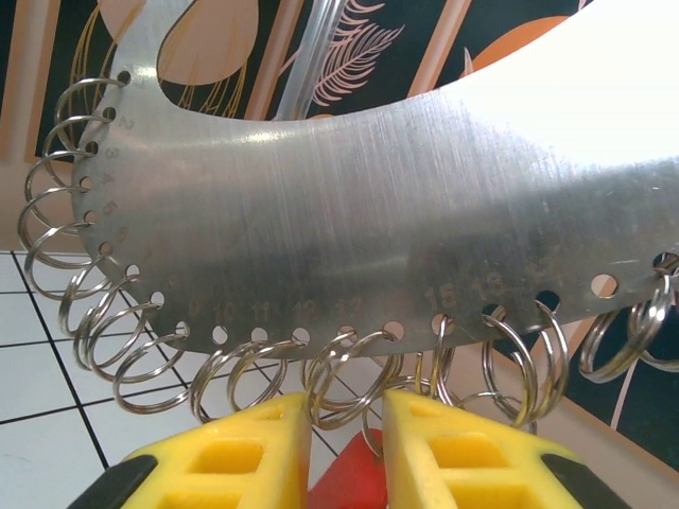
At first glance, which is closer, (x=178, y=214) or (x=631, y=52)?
(x=631, y=52)

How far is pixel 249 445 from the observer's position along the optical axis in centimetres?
7.1

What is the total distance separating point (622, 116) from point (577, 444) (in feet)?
1.803

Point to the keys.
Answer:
(348, 483)

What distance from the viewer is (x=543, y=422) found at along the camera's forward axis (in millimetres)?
525

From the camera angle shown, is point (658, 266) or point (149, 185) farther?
point (149, 185)

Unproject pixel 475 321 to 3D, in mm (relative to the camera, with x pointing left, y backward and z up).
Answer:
(-27, -83, -13)

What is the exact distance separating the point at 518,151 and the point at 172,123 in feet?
0.250

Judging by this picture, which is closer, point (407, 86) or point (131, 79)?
point (131, 79)

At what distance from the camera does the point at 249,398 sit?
1.524 feet

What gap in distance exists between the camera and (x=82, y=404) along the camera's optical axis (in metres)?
0.371

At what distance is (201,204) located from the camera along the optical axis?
3.78 inches

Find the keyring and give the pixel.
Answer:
[312,385]

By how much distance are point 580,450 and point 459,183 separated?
21.76 inches

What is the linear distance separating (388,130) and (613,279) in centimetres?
5.0

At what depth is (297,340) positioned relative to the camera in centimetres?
9.5

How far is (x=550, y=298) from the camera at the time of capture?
7.9 centimetres

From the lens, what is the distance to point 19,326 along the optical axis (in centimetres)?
43.1

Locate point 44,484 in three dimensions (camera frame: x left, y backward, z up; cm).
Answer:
(21.2, -29.8, -16.1)
